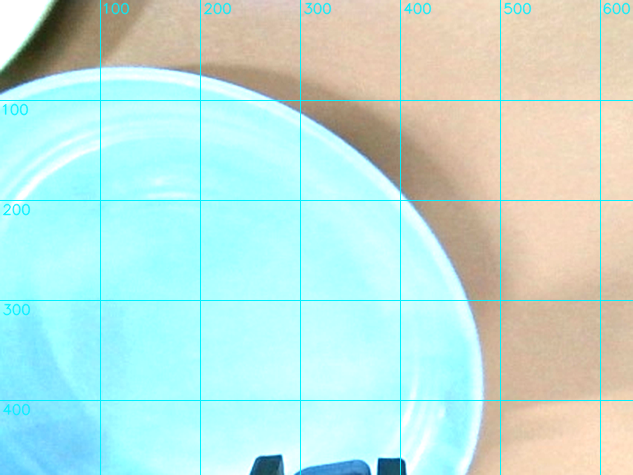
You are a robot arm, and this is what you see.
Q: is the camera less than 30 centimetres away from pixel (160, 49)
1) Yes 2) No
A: 1
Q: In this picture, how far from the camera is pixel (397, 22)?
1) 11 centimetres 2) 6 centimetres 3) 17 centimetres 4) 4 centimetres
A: 3
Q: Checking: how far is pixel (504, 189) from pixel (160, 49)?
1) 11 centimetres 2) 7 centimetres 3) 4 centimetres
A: 1
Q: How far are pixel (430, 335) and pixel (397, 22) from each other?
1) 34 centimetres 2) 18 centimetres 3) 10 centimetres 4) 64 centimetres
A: 3
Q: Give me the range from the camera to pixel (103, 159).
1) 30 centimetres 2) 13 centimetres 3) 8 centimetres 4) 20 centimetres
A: 4
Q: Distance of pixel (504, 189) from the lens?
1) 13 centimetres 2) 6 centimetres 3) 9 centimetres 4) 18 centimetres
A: 4
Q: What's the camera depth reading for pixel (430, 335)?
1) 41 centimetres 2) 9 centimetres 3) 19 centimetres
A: 3
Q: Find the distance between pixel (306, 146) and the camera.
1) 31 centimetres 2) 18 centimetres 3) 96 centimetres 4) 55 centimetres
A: 2
